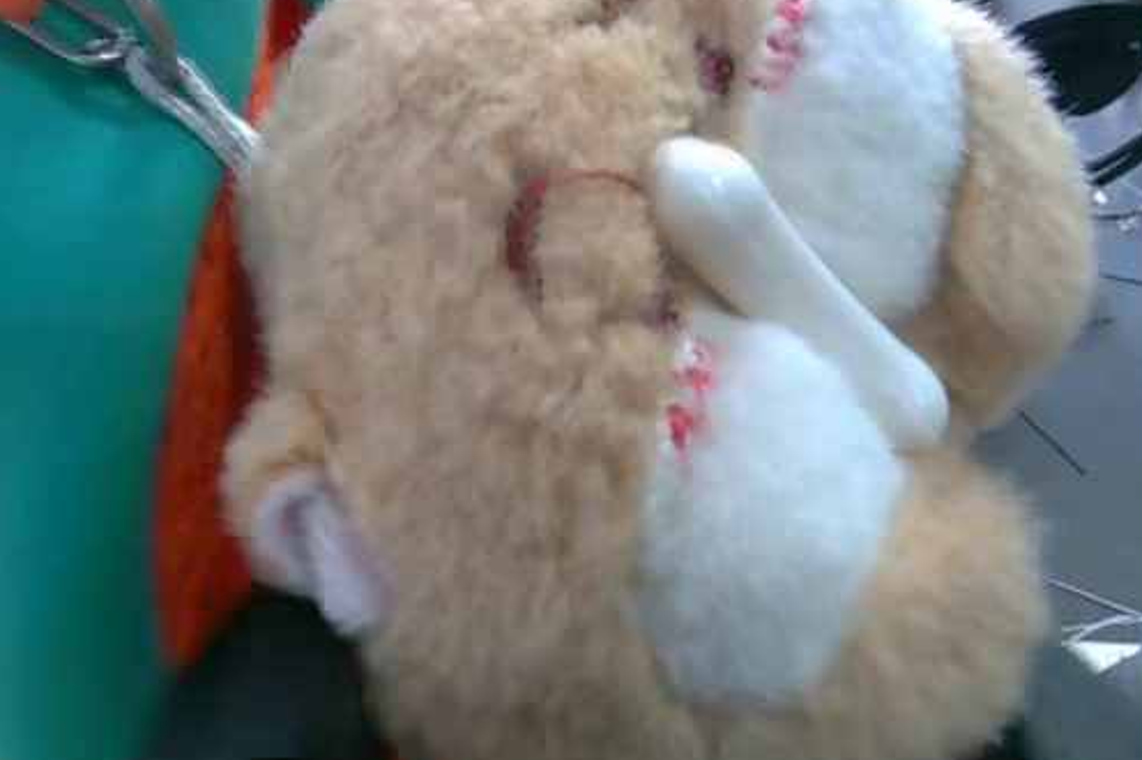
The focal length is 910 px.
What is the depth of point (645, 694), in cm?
6.1
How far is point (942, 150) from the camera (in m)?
0.07
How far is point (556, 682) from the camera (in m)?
0.06
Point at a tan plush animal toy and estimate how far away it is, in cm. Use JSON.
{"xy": [664, 401], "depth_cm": 6.3}
